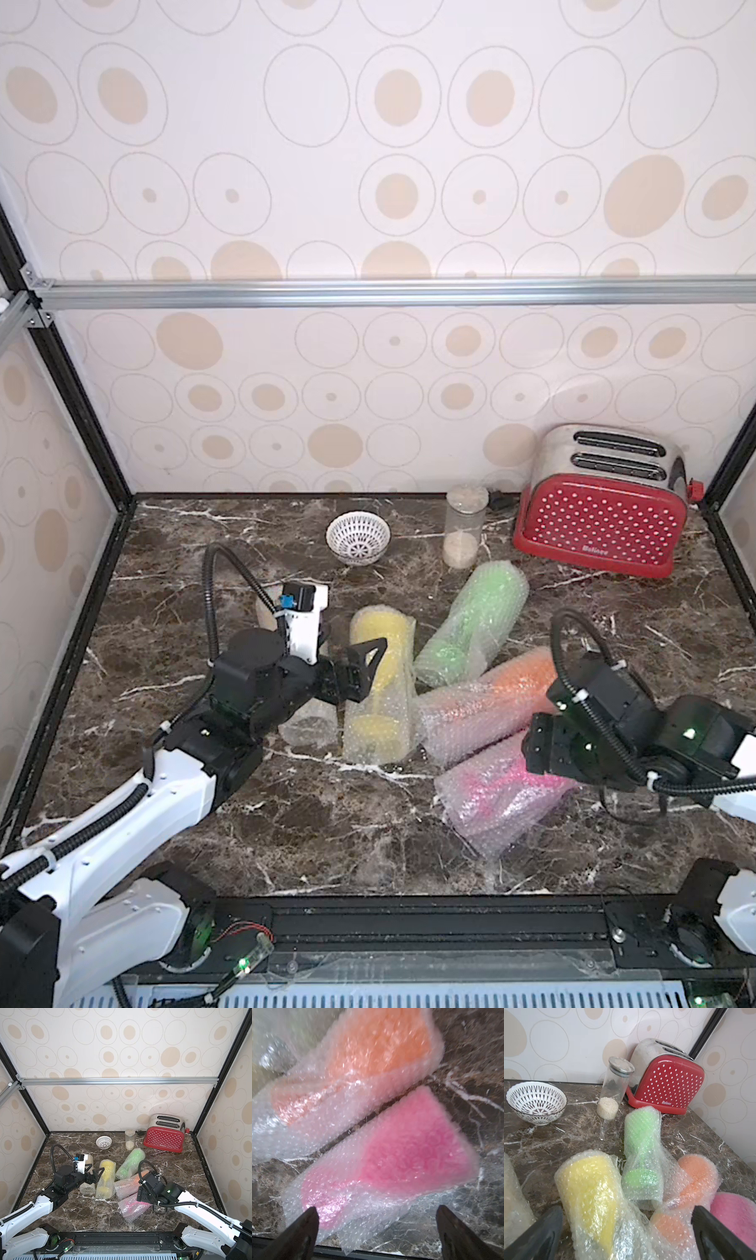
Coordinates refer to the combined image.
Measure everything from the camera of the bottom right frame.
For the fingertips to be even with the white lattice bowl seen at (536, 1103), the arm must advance 27.9 centimeters.
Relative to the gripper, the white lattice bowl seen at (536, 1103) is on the left.
